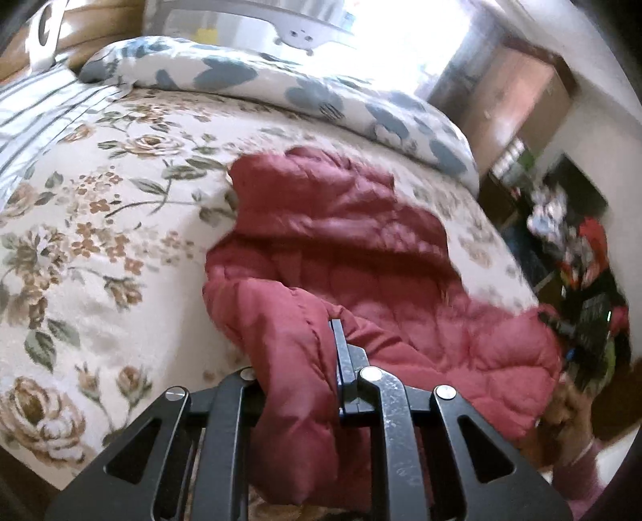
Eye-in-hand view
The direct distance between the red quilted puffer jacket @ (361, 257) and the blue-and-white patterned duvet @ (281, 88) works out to seven hundred twenty-six millimetres.
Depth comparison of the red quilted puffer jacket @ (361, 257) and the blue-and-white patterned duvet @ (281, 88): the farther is the blue-and-white patterned duvet.
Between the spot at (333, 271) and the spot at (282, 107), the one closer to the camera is the spot at (333, 271).
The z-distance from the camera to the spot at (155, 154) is four hundred millimetres.
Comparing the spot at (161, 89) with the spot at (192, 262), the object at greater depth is the spot at (161, 89).
